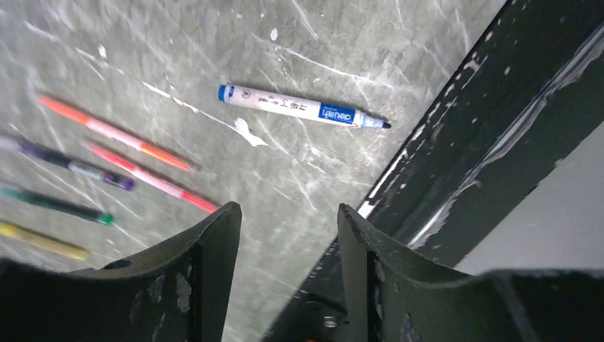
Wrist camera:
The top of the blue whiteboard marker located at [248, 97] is 1.5 centimetres above the work surface.
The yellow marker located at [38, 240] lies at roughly 34.2 centimetres from the camera.
